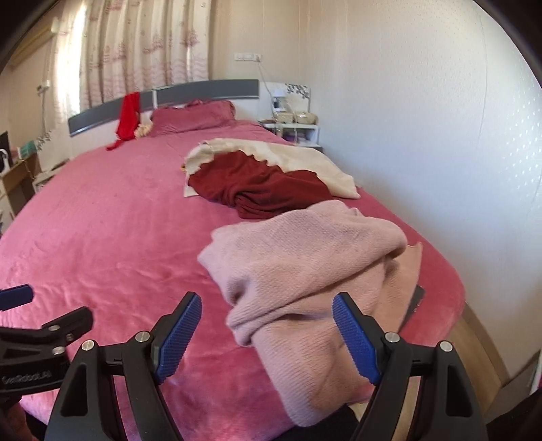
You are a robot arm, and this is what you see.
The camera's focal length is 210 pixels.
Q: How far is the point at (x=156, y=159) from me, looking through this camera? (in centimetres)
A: 81.9 centimetres
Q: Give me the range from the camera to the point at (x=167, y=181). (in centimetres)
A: 62.1 centimetres
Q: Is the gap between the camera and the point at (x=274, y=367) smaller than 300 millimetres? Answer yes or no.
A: Yes
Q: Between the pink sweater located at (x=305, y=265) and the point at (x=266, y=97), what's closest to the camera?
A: The pink sweater located at (x=305, y=265)
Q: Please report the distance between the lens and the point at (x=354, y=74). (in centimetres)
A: 117.6 centimetres
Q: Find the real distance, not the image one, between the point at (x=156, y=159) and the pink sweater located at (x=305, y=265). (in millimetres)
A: 891 millimetres
